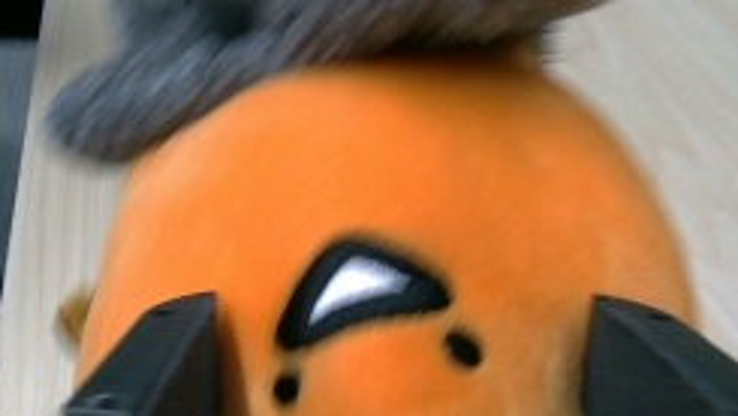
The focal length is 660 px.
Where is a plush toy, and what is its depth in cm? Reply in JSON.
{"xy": [384, 188], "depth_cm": 9.6}
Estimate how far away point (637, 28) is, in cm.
30.4
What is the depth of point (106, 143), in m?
0.16
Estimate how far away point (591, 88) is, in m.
0.28
